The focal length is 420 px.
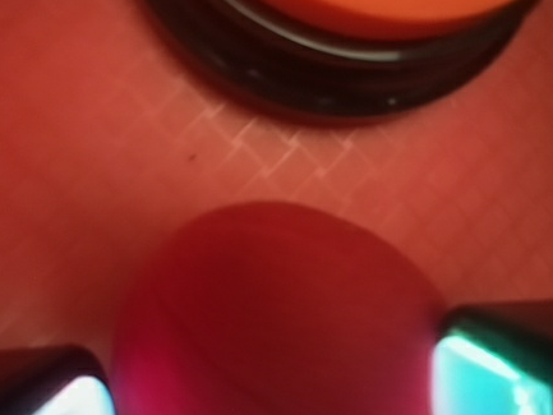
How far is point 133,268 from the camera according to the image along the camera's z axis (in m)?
0.086

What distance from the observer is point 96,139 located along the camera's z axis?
0.279 feet

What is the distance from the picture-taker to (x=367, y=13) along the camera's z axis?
0.062m

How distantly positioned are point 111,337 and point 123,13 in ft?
0.220

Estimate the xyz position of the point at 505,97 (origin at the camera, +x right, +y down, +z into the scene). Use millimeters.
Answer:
(54, -26, 99)

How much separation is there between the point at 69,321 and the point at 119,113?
0.144ft

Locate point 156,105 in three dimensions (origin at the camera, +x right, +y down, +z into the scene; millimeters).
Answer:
(-25, -21, 87)

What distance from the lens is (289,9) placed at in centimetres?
6.6

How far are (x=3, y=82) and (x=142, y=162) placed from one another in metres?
0.032

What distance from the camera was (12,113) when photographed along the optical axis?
82mm

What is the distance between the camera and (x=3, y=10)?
0.081 metres

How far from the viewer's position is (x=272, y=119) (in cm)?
9.1

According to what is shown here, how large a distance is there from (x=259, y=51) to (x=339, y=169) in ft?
0.102

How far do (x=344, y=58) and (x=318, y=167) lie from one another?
27 millimetres

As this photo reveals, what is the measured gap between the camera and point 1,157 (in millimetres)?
82

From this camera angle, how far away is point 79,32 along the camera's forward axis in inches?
3.31

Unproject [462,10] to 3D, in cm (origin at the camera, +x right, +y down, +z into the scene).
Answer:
(2.8, -3.0, 6.2)
